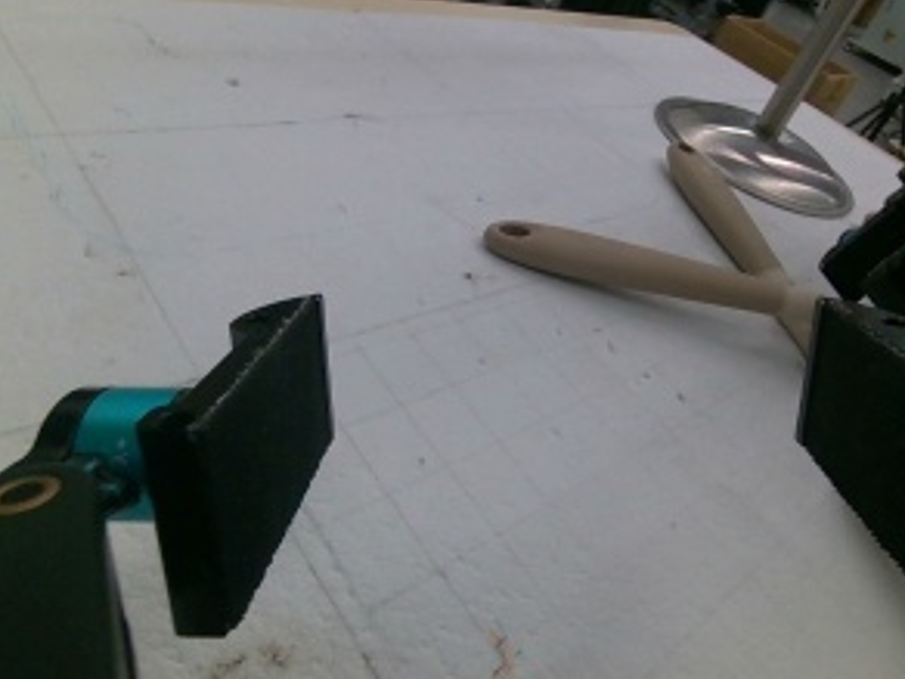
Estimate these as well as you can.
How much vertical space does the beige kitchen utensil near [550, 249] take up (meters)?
approximately 0.021 m
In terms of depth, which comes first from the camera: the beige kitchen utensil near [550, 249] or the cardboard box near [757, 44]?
the beige kitchen utensil
